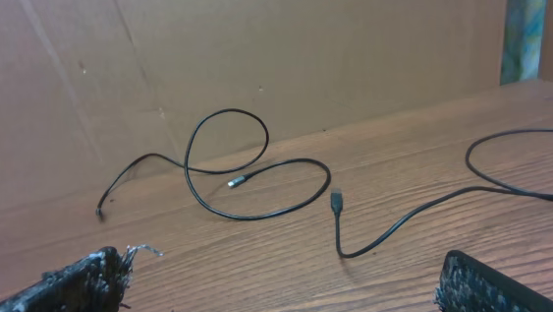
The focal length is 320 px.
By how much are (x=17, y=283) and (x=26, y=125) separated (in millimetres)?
303

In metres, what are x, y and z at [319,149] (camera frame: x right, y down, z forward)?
(0.078, -0.013, 0.571)

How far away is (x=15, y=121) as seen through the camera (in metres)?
0.595

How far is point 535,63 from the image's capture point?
60.8 centimetres

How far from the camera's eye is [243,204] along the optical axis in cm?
47.2

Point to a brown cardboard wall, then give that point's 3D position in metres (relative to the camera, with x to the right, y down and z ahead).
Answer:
[320, 41], at (0.080, -0.206, 0.567)

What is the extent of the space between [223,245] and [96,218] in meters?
0.272

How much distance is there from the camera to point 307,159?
21.24 inches

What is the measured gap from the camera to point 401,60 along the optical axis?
1.939 ft

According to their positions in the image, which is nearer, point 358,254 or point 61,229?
point 358,254

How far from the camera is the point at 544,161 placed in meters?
0.387

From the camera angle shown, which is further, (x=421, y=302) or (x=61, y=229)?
(x=61, y=229)

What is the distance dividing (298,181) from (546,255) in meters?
0.303

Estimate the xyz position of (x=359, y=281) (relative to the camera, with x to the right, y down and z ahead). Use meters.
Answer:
(0.079, 0.120, 0.304)

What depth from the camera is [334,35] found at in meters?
0.565

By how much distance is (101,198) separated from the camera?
60.1 cm

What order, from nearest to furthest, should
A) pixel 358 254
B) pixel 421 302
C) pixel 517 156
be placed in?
pixel 421 302 < pixel 358 254 < pixel 517 156

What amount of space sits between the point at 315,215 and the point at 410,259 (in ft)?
0.425
